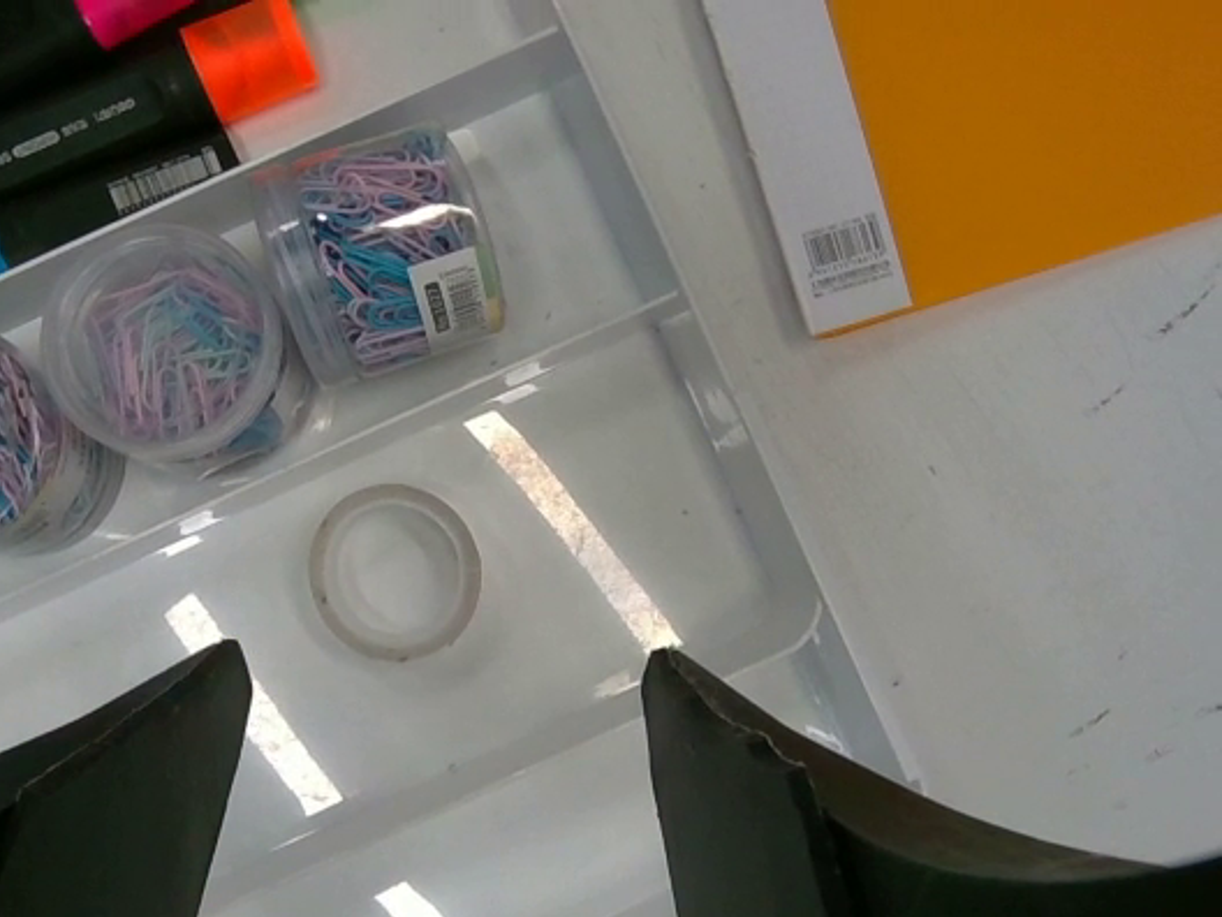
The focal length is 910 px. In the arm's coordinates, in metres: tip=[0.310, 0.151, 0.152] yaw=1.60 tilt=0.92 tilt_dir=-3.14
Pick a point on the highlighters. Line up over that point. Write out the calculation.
Highlighters: at (89, 151)
Where the gripper would land: (445, 637)
Offset right in the image ≈ -0.106 m
Offset up in the image ≈ 0.140 m
Image right, in the arm's axes = (cos(yaw), sin(yaw)) = (cos(1.60), sin(1.60)) = (-0.029, 1.000)
Image up, in the arm's axes = (-sin(yaw), cos(yaw)) = (-1.000, -0.029)
Move = offset right * image right + offset up * image up = -0.106 * (-0.029, 1.000) + 0.140 * (-1.000, -0.029) = (-0.137, -0.110) m
New position = tip + move = (0.310, 0.151) + (-0.137, -0.110) = (0.173, 0.041) m
Distance to move = sqrt((-0.137)^2 + (-0.110)^2) = 0.176 m
Lined up before the move (within 0.02 m)? 0.176 >= 0.02, so no
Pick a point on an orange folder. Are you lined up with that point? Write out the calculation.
Orange folder: at (991, 116)
Where the gripper would land: (445, 637)
Offset right in the image ≈ 0.166 m
Offset up in the image ≈ 0.161 m
Image right, in the arm's axes = (cos(yaw), sin(yaw)) = (cos(1.60), sin(1.60)) = (-0.029, 1.000)
Image up, in the arm's axes = (-sin(yaw), cos(yaw)) = (-1.000, -0.029)
Move = offset right * image right + offset up * image up = 0.166 * (-0.029, 1.000) + 0.161 * (-1.000, -0.029) = (-0.166, 0.161) m
New position = tip + move = (0.310, 0.151) + (-0.166, 0.161) = (0.144, 0.312) m
Distance to move = sqrt((-0.166)^2 + 0.161^2) = 0.231 m
Lined up (within 0.02 m)? 0.231 >= 0.02, so no
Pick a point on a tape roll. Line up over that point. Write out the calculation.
Tape roll: at (329, 568)
Where the gripper would land: (445, 637)
Offset right in the image ≈ -0.035 m
Offset up in the image ≈ 0.019 m
Image right, in the arm's axes = (cos(yaw), sin(yaw)) = (cos(1.60), sin(1.60)) = (-0.029, 1.000)
Image up, in the arm's axes = (-sin(yaw), cos(yaw)) = (-1.000, -0.029)
Move = offset right * image right + offset up * image up = -0.035 * (-0.029, 1.000) + 0.019 * (-1.000, -0.029) = (-0.018, -0.036) m
New position = tip + move = (0.310, 0.151) + (-0.018, -0.036) = (0.292, 0.115) m
Distance to move = sqrt((-0.018)^2 + (-0.036)^2) = 0.040 m
Lined up before the move (within 0.02 m)? 0.040 >= 0.02, so no
